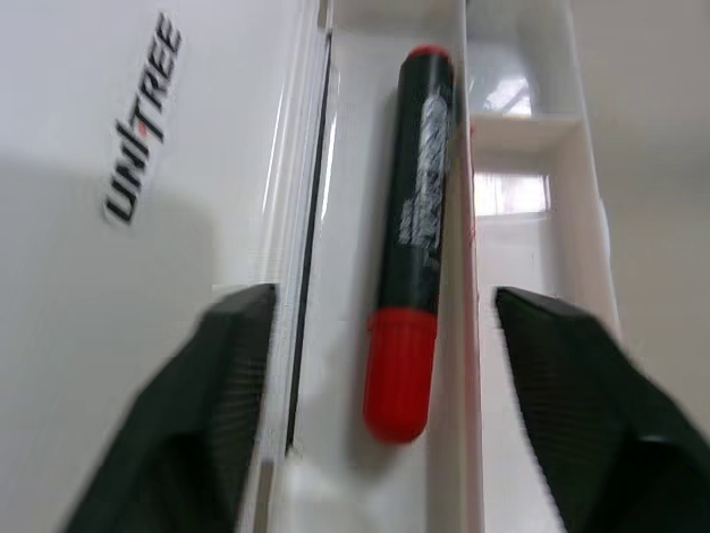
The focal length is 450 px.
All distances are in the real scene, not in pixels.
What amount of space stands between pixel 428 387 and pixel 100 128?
0.10 meters

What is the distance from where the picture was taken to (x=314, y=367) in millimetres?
134

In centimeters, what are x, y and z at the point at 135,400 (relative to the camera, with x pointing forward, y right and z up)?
(6.5, -3.2, -2.0)

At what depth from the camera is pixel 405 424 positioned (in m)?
0.12

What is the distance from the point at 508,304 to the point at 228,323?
0.191 ft

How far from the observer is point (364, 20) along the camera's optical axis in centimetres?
17.8

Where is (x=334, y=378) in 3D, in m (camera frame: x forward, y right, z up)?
(0.134, -0.006, -0.033)

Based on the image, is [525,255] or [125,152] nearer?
[125,152]

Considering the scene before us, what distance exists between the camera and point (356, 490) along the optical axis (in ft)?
0.41

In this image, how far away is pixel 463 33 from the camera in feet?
0.54

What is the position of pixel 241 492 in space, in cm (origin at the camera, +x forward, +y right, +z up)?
(7.3, -1.9, -3.7)

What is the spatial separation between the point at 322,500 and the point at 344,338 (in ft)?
0.15

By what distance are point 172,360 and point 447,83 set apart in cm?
12.8

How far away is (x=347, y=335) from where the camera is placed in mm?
138

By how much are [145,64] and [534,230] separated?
0.12 meters

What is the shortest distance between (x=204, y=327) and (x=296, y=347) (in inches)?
2.39

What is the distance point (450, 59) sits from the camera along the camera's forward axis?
162 mm

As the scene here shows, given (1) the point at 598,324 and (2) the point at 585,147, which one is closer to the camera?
(1) the point at 598,324

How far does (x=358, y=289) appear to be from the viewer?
5.65 inches

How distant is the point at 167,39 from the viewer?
10.8 cm

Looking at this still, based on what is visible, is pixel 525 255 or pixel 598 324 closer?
pixel 598 324
